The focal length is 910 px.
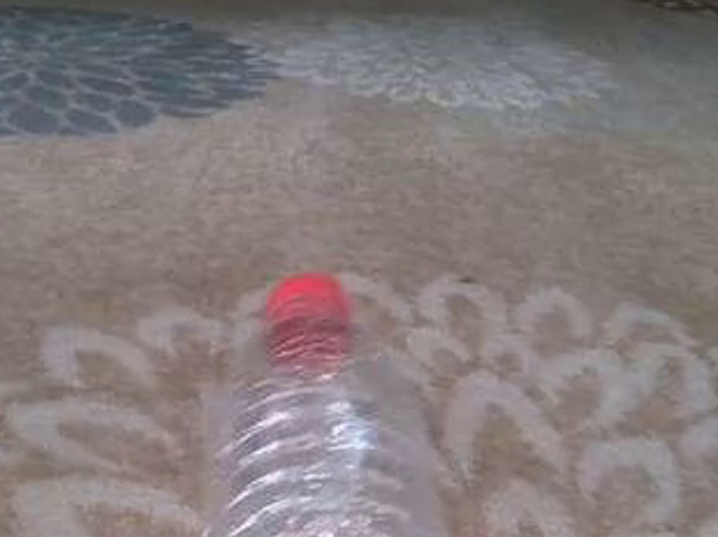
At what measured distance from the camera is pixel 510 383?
364 mm

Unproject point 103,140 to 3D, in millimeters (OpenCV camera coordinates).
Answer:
(-160, -80, 571)

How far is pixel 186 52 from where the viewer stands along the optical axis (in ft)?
2.55

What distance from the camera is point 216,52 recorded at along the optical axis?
0.79 m

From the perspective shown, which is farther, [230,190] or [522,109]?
[522,109]

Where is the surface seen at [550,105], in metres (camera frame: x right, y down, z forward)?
(0.146, -0.124, 0.735)

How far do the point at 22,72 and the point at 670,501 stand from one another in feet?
1.86

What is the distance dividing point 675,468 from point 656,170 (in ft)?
1.10

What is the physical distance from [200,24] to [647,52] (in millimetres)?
437

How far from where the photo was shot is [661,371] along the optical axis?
385mm

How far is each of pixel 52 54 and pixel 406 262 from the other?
1.407 feet

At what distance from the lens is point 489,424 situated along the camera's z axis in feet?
1.10

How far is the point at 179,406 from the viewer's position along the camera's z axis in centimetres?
32.6

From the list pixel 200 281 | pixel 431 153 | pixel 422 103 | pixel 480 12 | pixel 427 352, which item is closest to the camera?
pixel 427 352

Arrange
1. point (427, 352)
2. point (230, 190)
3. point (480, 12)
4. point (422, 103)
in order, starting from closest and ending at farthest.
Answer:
point (427, 352)
point (230, 190)
point (422, 103)
point (480, 12)

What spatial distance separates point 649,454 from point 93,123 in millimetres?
417

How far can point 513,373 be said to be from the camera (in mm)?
370

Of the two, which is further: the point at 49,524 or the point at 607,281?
the point at 607,281

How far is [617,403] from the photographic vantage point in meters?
0.36

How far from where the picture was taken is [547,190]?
56.5 centimetres

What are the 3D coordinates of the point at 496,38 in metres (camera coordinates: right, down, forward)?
(0.133, -0.223, 0.938)

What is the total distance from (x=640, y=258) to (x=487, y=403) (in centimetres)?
17.9

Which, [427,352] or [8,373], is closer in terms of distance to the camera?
[8,373]
